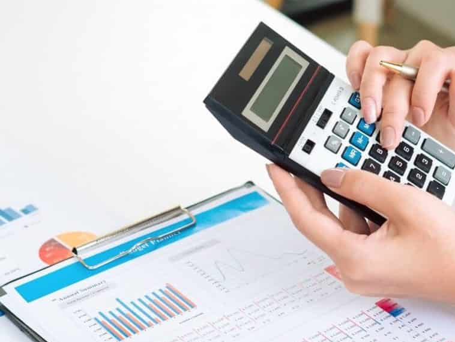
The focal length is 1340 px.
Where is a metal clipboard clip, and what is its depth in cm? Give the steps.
Pixel: (134, 230)
Edges: (75, 258), (191, 213)
Size in the image = sqrt((191 - 75)**2 + (258 - 213)**2) = 124 px
True size ~ 8.8 cm
Depth = focal length * true size / size in the image = 1340 * 8.8 / 124 = 95.1 cm
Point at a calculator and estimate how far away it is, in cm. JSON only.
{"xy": [319, 123], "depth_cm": 93.6}
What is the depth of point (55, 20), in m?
1.255
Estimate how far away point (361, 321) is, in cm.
89.6
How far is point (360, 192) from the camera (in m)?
0.892
